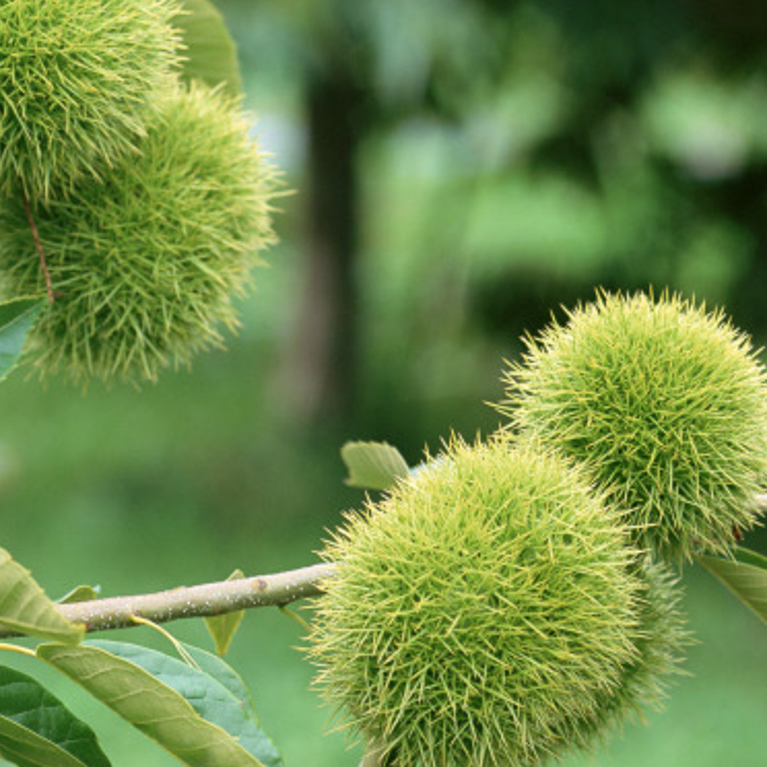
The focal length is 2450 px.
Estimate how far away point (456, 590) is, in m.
0.450
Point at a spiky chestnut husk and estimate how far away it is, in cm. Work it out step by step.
Position in the image: (483, 617)
Opposite edges: (347, 714), (617, 516)
Span in pixels = sqrt((617 - 347)**2 + (714 - 516)**2) = 335 px
True span ~ 6.2 cm
Depth = focal length * true span / span in pixels = 2450 * 6.2 / 335 = 45.3 cm
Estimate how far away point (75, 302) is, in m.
0.493
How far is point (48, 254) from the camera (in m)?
0.496
